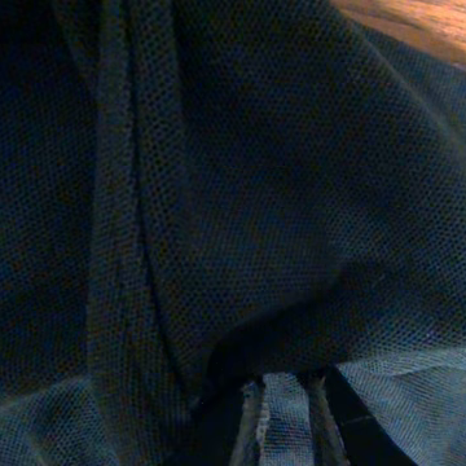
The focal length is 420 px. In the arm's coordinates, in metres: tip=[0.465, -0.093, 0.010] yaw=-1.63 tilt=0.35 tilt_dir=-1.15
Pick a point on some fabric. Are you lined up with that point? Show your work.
Fabric: pixel (211, 198)
Where the gripper would land: (269, 354)
Error right in the picture ≈ -0.013 m
Error up in the picture ≈ 0.041 m
Picture right, in the arm's axes = (cos(yaw), sin(yaw)) = (cos(-1.63), sin(-1.63)) = (-0.059, -0.998)
Picture up, in the arm's axes = (-sin(yaw), cos(yaw)) = (0.998, -0.059)
Move = error right × picture right + error up × picture up = -0.013 × (-0.059, -0.998) + 0.041 × (0.998, -0.059) = (0.042, 0.011) m
New position = tip + move = (0.465, -0.093) + (0.042, 0.011) = (0.507, -0.082) m
Distance to move = √(0.042² + 0.011²) = 0.043 m
Lined up (within 0.02 m)? 0.043 ≥ 0.02, so no
